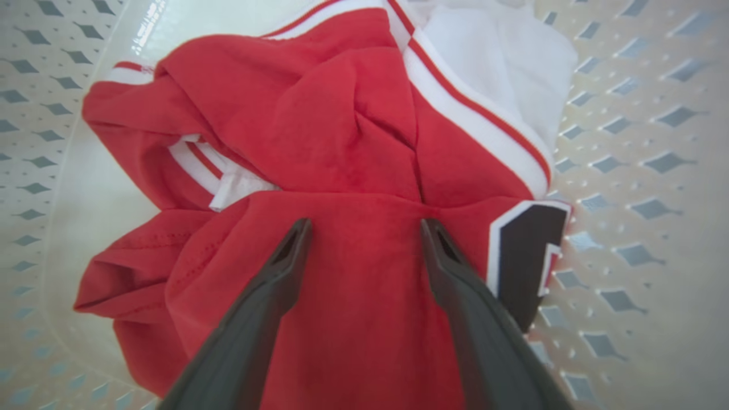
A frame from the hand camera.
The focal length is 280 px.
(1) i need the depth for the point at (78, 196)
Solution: 12.9 cm
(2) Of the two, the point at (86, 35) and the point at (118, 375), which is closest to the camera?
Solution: the point at (86, 35)
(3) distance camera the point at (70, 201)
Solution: 12.7 cm
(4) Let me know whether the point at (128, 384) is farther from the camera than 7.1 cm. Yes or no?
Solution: yes
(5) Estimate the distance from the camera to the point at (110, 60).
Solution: 12.0 cm
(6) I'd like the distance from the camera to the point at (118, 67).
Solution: 12.3 cm
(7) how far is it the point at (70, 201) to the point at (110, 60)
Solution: 7.2 cm
